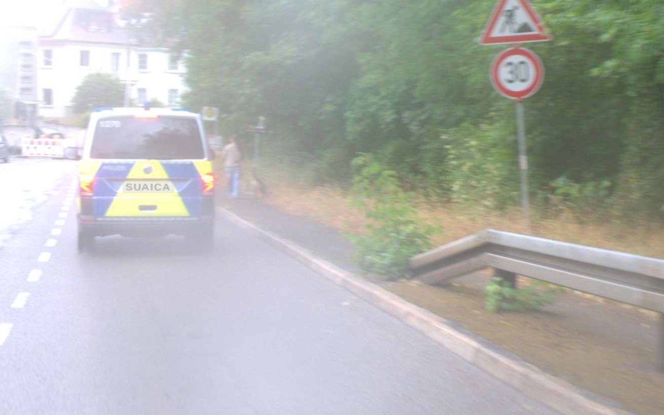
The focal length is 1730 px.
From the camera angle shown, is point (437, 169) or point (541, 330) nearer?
point (541, 330)

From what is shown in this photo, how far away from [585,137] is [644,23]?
7.70 m

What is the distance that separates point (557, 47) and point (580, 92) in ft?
2.37

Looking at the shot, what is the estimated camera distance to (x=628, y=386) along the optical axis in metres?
9.74

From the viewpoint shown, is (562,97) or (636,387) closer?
(636,387)

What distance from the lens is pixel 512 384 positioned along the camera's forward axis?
426 inches

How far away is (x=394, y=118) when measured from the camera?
107 ft

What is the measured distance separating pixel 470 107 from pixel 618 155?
7379mm

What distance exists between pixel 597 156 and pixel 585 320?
9.20 m

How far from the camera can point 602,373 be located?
10.2m

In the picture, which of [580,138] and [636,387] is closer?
[636,387]

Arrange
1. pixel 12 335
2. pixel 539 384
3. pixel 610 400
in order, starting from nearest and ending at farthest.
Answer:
pixel 610 400 → pixel 539 384 → pixel 12 335

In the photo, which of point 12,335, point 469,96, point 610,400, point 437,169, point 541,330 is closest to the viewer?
point 610,400

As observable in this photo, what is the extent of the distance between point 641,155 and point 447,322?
8.01 meters

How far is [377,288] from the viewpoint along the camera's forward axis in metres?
16.8

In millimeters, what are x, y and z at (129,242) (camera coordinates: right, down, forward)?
(-2615, 446, 22453)

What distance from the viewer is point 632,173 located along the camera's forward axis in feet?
70.6

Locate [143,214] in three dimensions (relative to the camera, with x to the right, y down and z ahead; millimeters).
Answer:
(-2442, 86, 22522)

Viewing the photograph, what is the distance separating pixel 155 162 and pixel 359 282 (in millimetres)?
5636

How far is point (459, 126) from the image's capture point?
29.0m

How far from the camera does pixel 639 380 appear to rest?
32.7 feet

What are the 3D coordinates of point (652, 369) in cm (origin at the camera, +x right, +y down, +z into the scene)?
(194, 98, 1044)

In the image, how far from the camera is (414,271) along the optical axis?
17.4 m
